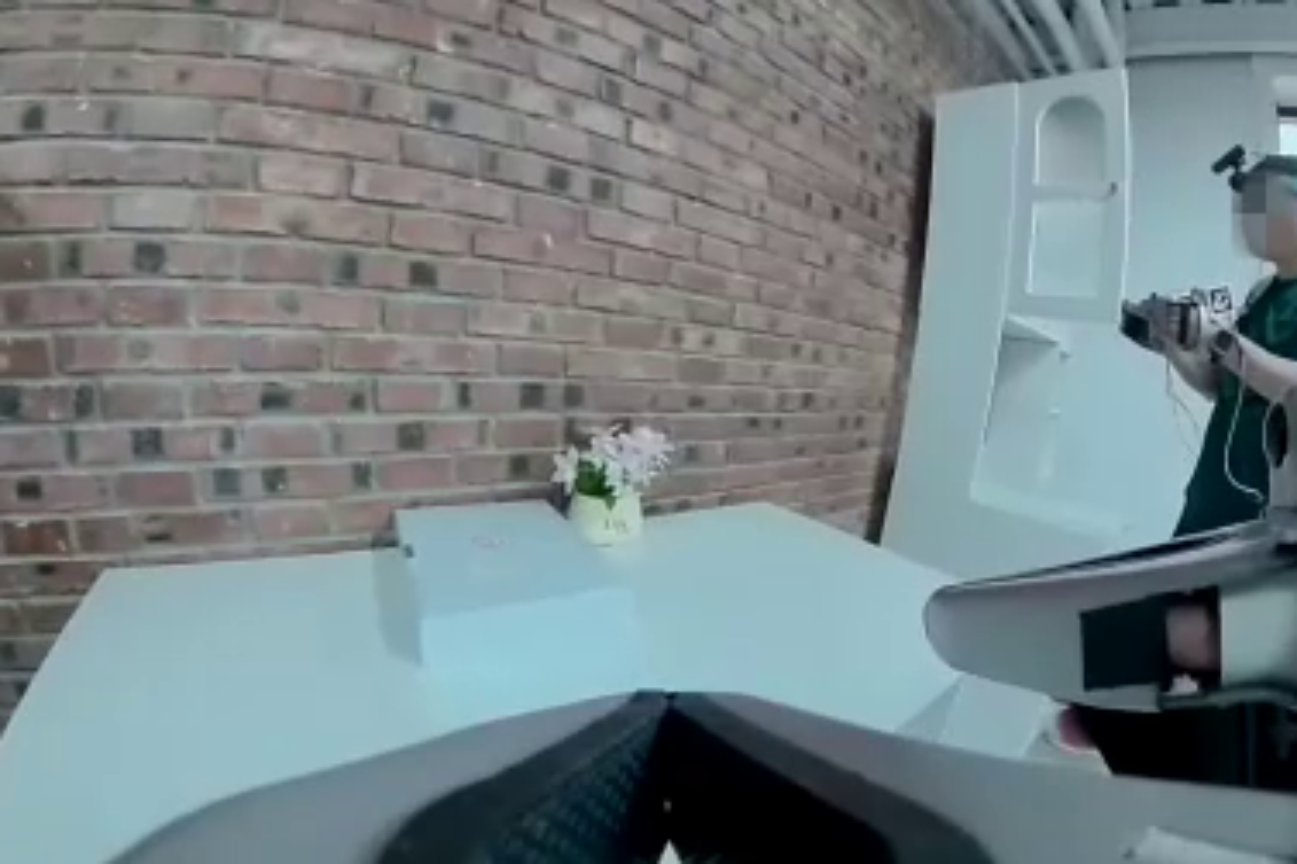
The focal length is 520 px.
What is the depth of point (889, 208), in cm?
128.2
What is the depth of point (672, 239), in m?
0.907
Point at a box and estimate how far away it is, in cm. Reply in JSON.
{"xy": [504, 586], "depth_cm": 54.3}
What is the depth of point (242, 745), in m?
0.334
